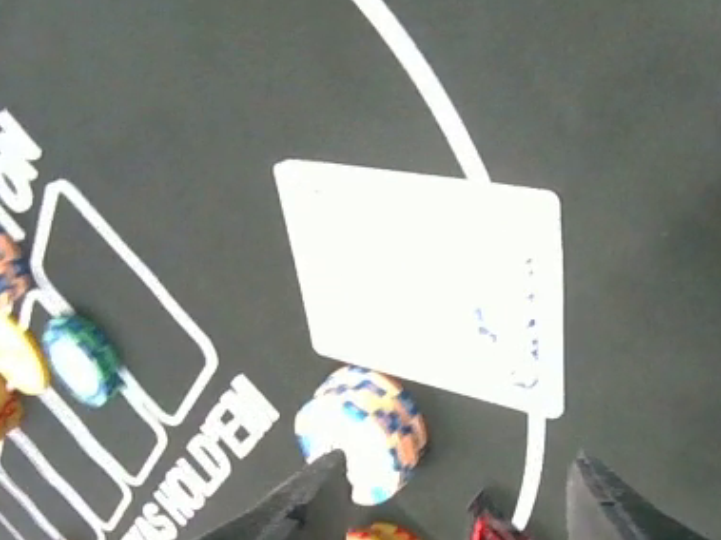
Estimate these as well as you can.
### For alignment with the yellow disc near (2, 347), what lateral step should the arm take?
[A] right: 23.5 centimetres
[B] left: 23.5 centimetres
[B] left: 23.5 centimetres

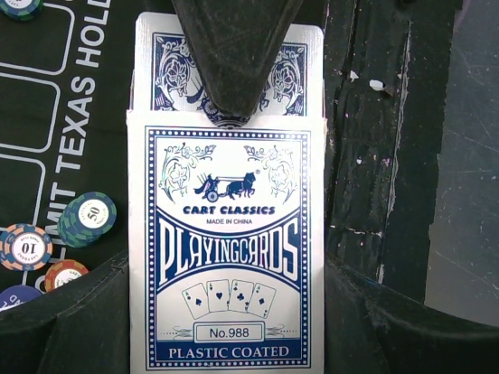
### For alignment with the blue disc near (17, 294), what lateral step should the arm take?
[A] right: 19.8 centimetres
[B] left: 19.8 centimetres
[B] left: 19.8 centimetres

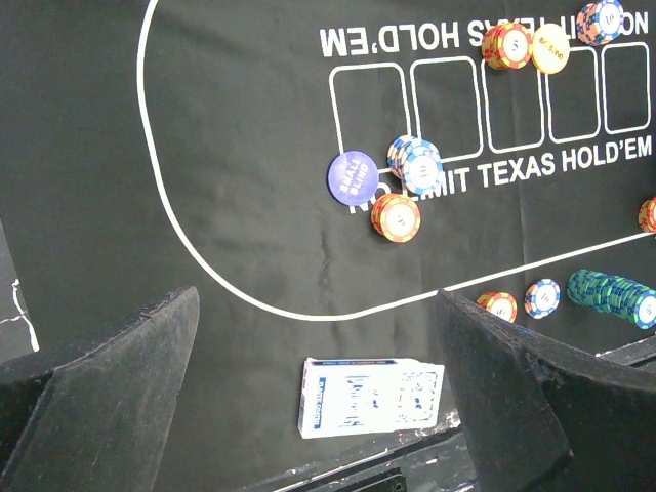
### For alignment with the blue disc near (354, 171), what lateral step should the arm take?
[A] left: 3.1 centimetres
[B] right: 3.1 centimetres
[B] right: 3.1 centimetres

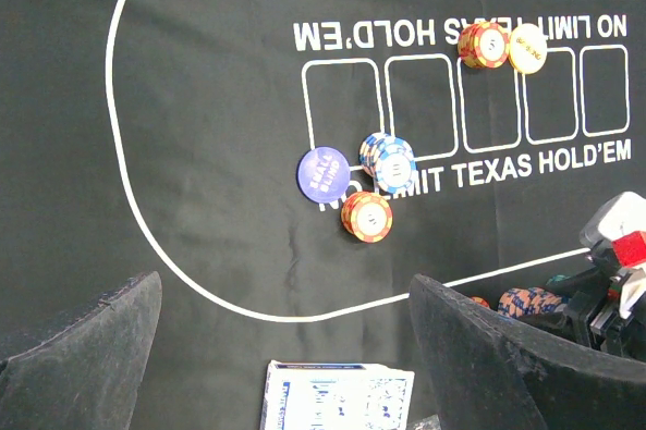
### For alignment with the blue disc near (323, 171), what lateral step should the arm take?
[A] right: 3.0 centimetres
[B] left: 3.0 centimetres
[A] right: 3.0 centimetres

